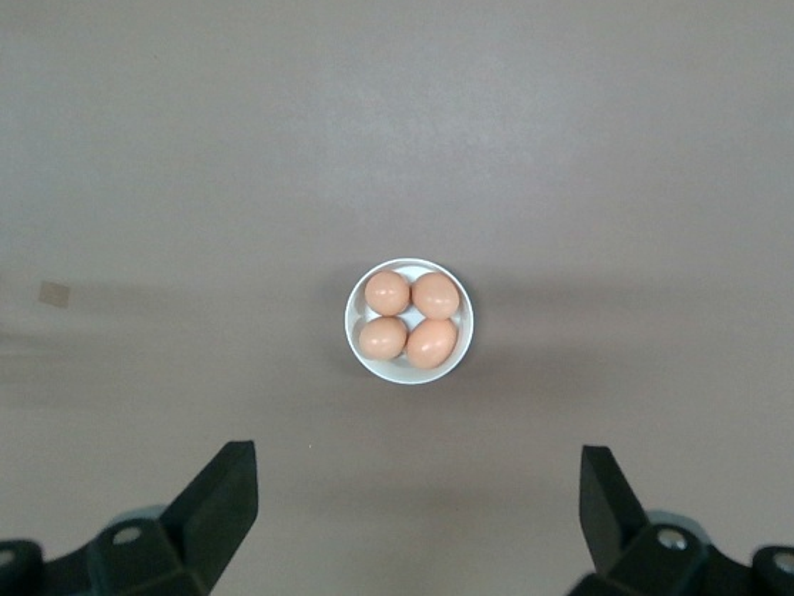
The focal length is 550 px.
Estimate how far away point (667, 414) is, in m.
0.568
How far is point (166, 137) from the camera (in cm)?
53.8
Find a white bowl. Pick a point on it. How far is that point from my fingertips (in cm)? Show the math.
Where the fingertips would meet: at (423, 456), depth ≈ 16.4 cm
White bowl: at (397, 371), depth ≈ 53.0 cm
Ahead = object depth − fingertip depth = 53.0 − 16.4 = 36.6 cm
Right of the fingertips ≈ -4.9 cm
Down from the fingertips ≈ 5.1 cm
Total distance = √(ahead² + right² + down²) = √(36.6² + (-4.9)² + 5.1²) = 37.3 cm
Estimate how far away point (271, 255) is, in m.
0.551
